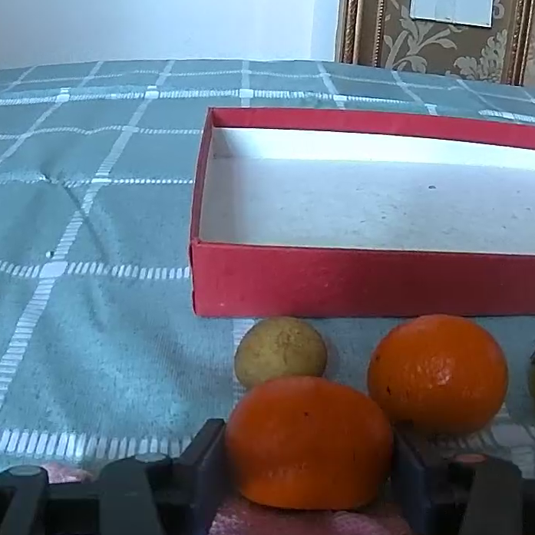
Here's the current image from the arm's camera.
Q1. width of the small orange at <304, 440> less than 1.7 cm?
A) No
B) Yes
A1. A

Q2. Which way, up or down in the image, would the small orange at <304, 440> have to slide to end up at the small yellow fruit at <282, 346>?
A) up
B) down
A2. A

